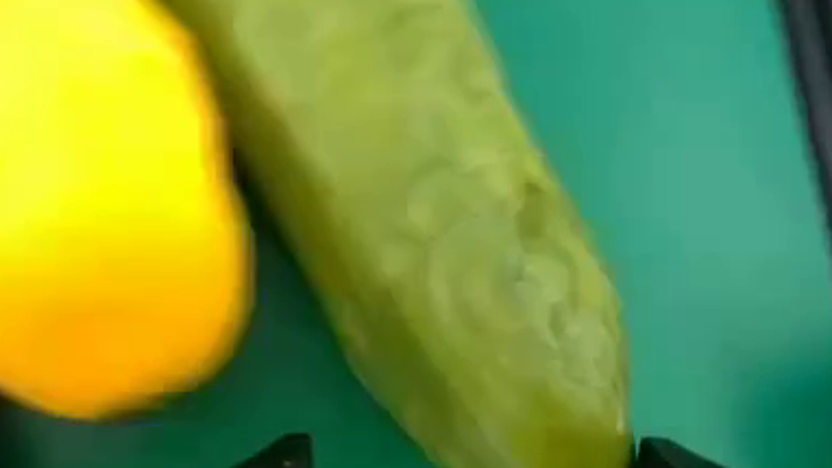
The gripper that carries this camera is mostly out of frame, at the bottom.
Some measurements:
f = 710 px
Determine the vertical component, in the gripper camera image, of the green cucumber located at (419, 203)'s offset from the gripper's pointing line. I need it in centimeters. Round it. I'd say 4cm up.
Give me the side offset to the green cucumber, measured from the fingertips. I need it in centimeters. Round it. Estimate: 1cm to the left.
